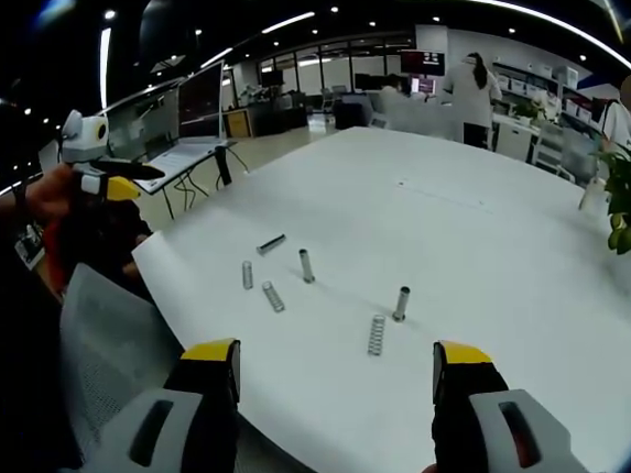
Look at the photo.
What's the extra depth of the surface at x=416, y=254 beyond the surface at x=318, y=341? In centimetres, please. No need to be exact. Just the number.

9

how far apart the surface at x=316, y=176 and the surface at x=360, y=344
In centimetres, please. No need to be exact. Just the number.

51

Which is nearer to us in this shot, the surface at x=296, y=375 or the surface at x=177, y=326?

surface at x=296, y=375

